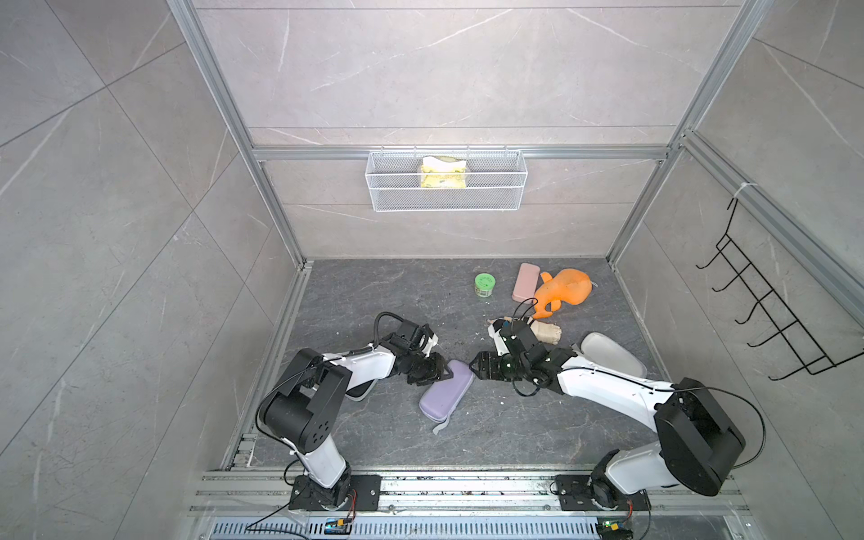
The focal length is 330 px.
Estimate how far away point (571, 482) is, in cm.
76.1
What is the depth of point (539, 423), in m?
0.859
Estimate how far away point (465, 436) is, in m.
0.835
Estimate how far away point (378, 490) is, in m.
0.753
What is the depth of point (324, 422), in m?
0.475
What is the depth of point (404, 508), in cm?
74.6
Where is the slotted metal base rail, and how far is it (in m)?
(394, 508), 0.743 m
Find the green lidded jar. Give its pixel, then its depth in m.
(485, 282), 1.102 m
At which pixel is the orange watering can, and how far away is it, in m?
(573, 286), 1.056 m
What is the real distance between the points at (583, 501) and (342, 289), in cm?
91.3
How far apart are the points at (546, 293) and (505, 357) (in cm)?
39.2
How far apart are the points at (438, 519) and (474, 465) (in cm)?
14.2
